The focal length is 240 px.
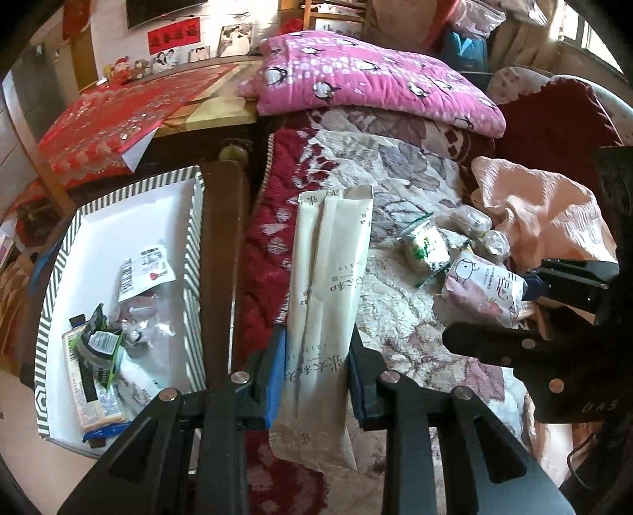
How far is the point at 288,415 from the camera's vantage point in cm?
10.0

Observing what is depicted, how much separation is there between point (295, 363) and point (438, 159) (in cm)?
47.2

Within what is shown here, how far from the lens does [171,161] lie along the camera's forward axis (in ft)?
1.69

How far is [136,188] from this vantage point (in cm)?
26.0

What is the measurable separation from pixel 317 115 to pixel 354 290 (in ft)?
1.44

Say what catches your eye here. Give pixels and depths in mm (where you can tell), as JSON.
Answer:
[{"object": "striped box", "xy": [194, 246], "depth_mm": 220}, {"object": "long cream snack packet", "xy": [328, 277], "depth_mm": 115}, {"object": "strawberry bag", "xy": [483, 285], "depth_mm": 115}, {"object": "red-covered table", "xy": [119, 119]}]

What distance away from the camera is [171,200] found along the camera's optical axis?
0.931 ft

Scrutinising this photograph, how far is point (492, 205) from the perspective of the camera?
1.120 feet

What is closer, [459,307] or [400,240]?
[459,307]

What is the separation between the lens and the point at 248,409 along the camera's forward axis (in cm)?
6.8

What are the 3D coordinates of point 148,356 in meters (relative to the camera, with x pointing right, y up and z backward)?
(-0.138, -0.074, -0.158)

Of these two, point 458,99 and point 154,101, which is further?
point 154,101

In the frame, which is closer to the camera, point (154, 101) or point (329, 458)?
point (329, 458)

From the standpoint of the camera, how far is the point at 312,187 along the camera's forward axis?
12.75 inches

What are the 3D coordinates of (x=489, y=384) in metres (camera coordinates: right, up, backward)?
(0.189, -0.128, -0.190)

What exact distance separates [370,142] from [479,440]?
0.44 meters

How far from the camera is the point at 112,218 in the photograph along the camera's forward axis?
0.27 m

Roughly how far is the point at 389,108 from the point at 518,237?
12.94 inches
